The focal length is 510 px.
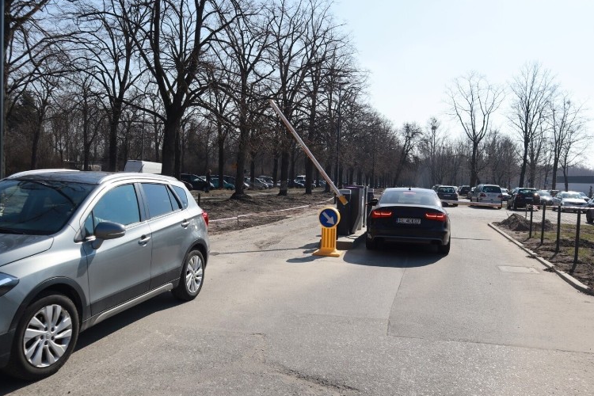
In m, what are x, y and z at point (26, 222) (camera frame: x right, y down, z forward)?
(-2.53, 0.23, 4.85)

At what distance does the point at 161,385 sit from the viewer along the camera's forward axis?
4148mm

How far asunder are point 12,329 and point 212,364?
1625 millimetres

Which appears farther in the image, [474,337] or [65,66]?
[65,66]

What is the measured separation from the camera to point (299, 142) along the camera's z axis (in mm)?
12560

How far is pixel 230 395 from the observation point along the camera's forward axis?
13.0 ft

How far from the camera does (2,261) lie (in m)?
3.93

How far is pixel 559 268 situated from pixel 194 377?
8.68m

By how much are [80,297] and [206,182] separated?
39769 mm

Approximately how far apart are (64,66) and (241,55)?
31.3 ft

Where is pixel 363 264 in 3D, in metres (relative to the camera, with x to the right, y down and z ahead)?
(1.35, 1.35, 10.26)

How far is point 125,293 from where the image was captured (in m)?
5.29

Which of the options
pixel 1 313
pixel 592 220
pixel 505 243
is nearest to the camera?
pixel 1 313

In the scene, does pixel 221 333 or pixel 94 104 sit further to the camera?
pixel 94 104

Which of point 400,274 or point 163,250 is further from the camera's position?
point 400,274

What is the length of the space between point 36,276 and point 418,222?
829 cm

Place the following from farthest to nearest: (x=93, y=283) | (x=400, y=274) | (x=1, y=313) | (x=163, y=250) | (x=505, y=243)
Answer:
(x=505, y=243), (x=400, y=274), (x=163, y=250), (x=93, y=283), (x=1, y=313)

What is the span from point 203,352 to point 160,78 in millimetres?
19168

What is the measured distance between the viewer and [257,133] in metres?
21.2

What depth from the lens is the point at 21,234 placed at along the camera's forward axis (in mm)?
4510

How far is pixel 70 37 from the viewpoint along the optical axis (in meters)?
18.7

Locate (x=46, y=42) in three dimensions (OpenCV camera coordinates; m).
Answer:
(-8.76, -5.45, 18.05)

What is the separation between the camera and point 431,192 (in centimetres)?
1227
